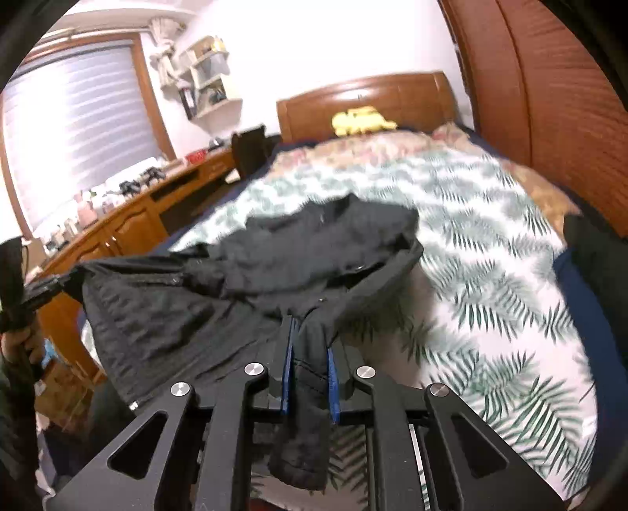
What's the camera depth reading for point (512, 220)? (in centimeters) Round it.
Approximately 38 centimetres.
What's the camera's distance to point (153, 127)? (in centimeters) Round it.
About 158 centimetres.
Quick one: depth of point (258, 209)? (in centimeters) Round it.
I'd say 90 centimetres.
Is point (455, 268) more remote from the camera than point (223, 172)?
No.
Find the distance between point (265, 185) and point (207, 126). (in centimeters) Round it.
Looks like 161 centimetres.
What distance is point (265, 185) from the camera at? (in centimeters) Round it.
Around 120 centimetres.
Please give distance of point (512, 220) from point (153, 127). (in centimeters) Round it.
Roughly 243 centimetres.
